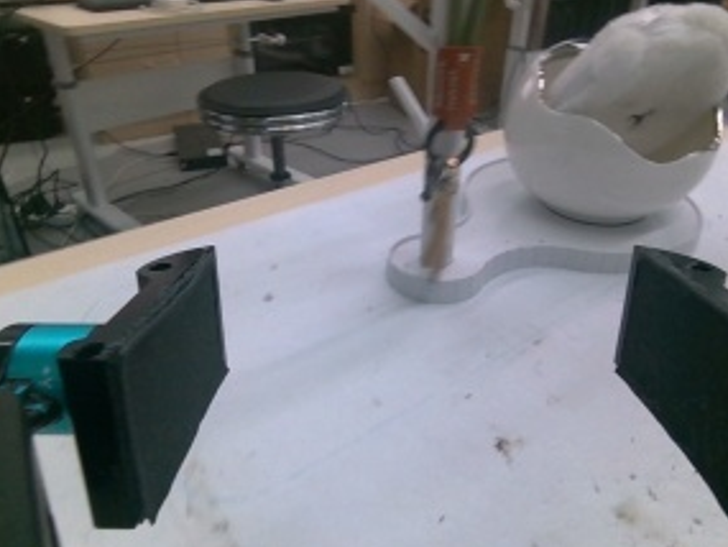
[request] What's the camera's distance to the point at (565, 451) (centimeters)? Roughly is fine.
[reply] 23 centimetres
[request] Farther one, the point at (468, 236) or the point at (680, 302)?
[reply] The point at (468, 236)
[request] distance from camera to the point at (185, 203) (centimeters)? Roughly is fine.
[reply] 186 centimetres
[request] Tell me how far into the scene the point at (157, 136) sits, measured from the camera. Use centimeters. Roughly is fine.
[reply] 234 centimetres
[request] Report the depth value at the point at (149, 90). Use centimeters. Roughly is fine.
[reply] 170 centimetres
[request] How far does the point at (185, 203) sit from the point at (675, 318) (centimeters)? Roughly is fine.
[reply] 190 centimetres
